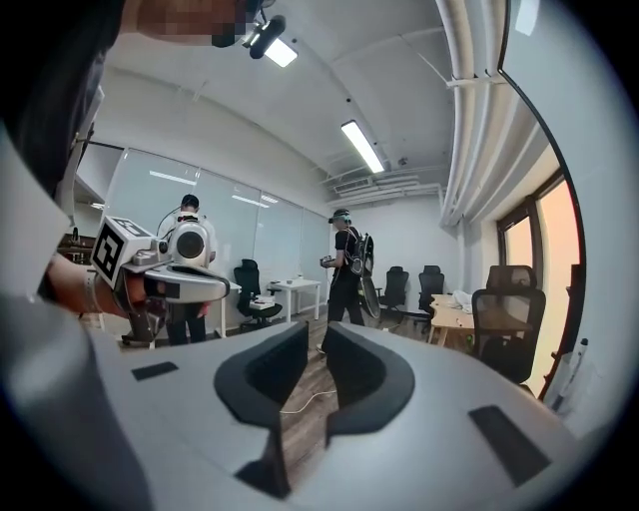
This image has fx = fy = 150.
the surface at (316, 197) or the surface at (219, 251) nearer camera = surface at (219, 251)
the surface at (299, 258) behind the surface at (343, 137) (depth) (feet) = 3.2
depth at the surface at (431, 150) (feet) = 6.9
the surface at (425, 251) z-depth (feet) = 9.1
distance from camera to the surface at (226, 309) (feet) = 6.8
